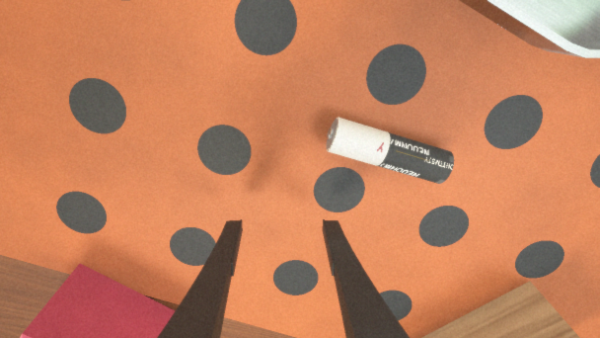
Distance between end-effector fingertips and the block at (94, 319)?
(1) 9.8 centimetres (2) 4.9 centimetres

(1)

How distant is the battery from the gripper fingertips?
(1) 9.6 centimetres (2) 17.6 centimetres (3) 2.9 centimetres (4) 5.2 centimetres

(4)

How much more must the gripper move forward for its fingers to be level with point (1, 58)?

1.7 centimetres

